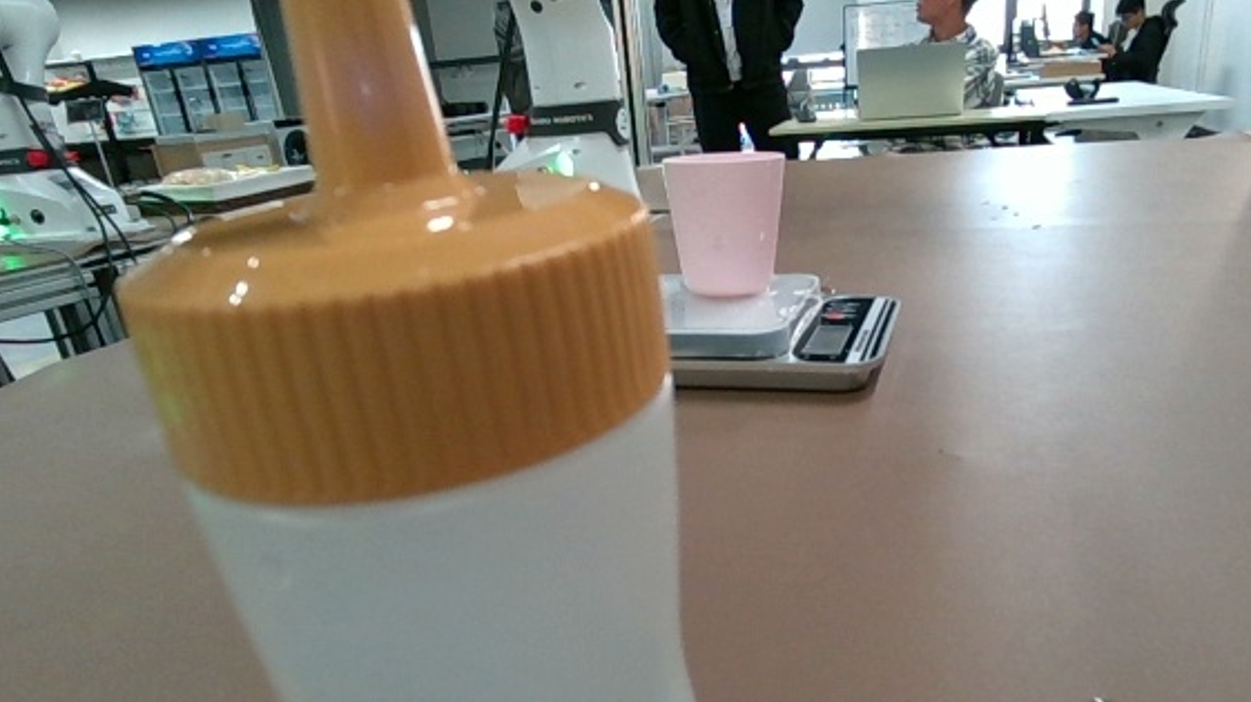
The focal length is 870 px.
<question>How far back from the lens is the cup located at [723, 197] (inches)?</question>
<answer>20.1 in</answer>
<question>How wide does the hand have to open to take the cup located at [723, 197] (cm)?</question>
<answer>6.6 cm</answer>
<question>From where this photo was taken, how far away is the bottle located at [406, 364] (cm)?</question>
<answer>7.5 cm</answer>
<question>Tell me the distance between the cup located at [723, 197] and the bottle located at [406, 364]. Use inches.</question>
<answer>17.9 in</answer>
